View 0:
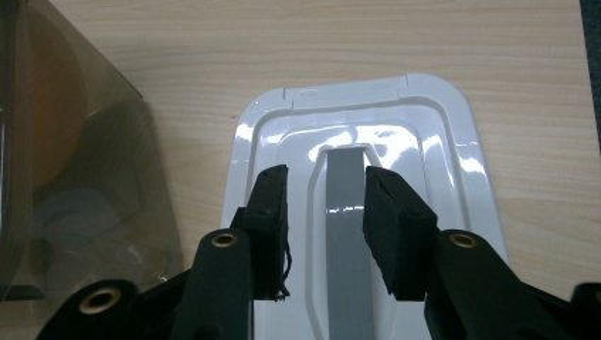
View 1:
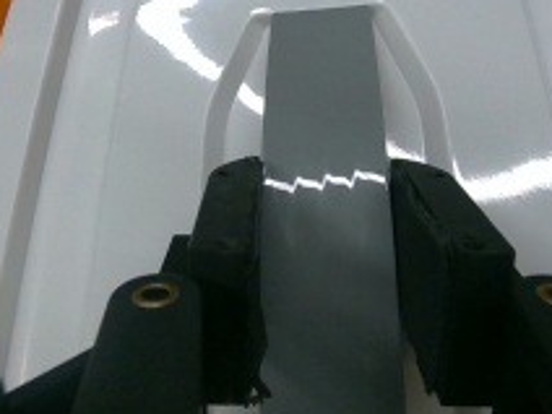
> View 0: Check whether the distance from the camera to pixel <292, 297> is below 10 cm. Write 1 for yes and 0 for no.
0
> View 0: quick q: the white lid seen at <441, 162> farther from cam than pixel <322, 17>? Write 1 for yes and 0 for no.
0
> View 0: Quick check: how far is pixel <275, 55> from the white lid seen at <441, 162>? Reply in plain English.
About 16.5 cm, straight-line.
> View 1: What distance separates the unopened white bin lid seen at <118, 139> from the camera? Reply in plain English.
17.3 cm.
